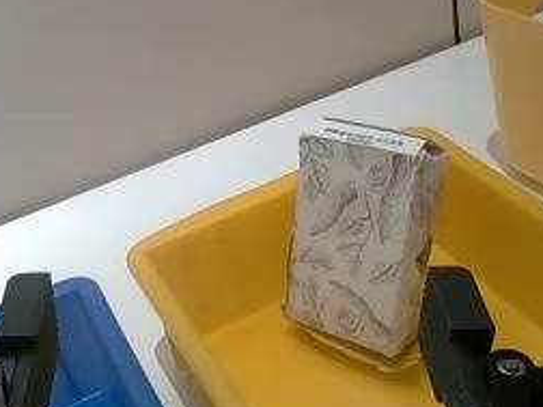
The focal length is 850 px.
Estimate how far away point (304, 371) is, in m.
0.425
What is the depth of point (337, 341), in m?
0.426
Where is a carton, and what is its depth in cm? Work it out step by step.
Pixel: (367, 246)
Endpoints: (343, 348), (376, 129)
Span in pixels = √((376 − 343)² + (348 − 129)²) = 221 px
Physical span ≈ 11.0 cm
Distance from the camera = focal length × physical span / span in pixels = 850 × 11.0 / 221 = 42.3 cm
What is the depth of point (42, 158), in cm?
58.1
